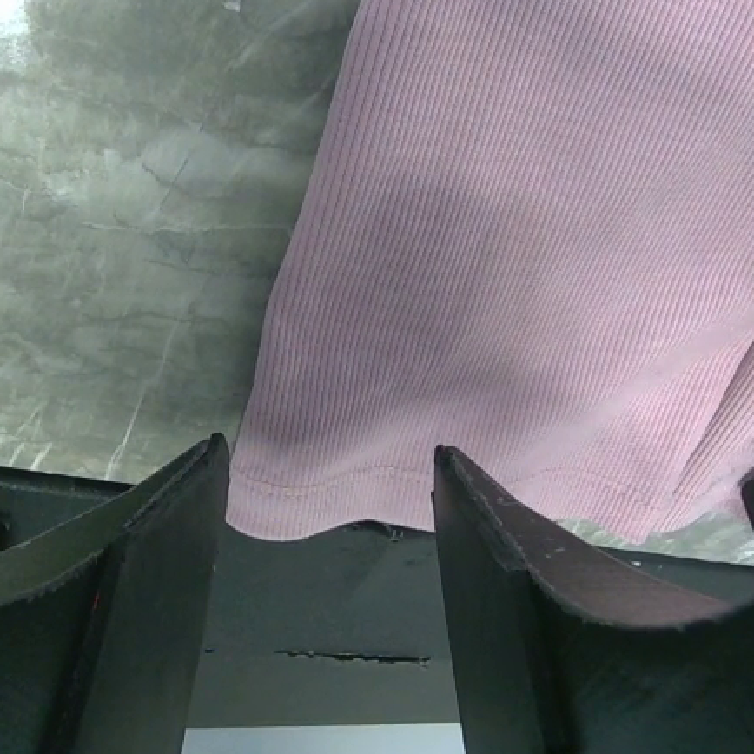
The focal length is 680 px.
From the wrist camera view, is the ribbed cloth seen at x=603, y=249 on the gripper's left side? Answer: no
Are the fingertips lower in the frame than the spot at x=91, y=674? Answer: No.
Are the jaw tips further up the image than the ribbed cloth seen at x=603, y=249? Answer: No.
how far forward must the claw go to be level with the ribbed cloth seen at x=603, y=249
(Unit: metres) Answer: 0.039 m.
